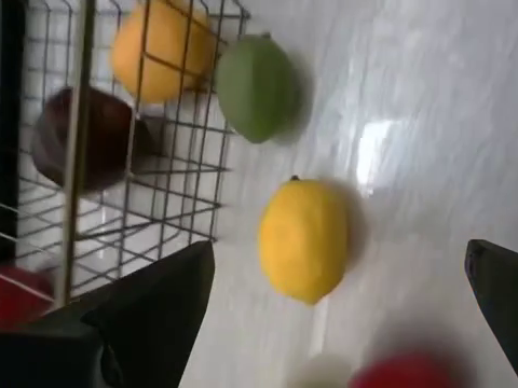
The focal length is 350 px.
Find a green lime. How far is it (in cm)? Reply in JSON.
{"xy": [256, 87], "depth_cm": 17.9}
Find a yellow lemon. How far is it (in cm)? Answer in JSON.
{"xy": [303, 239], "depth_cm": 17.1}
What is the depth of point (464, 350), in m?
0.194
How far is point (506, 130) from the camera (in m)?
0.179
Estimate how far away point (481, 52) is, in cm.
18.0
